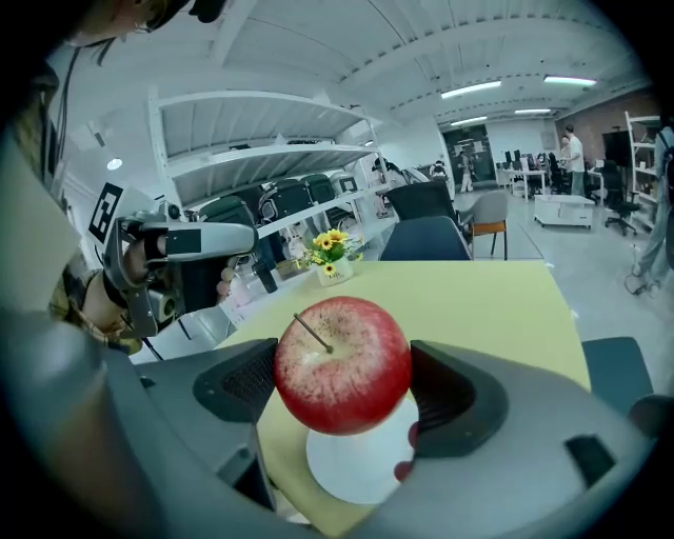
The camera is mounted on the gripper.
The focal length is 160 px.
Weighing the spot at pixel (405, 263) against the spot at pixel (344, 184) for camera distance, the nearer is the spot at pixel (405, 263).
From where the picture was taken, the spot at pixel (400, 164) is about 180.1 inches away.
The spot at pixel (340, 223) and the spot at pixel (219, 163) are 78.1 inches apart.
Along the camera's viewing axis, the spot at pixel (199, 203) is 36.3 inches out.
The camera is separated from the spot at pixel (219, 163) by 22.7 inches.
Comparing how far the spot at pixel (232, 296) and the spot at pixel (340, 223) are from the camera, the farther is the spot at pixel (340, 223).
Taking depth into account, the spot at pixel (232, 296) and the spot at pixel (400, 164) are 227.4 inches apart.
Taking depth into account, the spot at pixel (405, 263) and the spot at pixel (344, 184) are 47.4 inches apart.
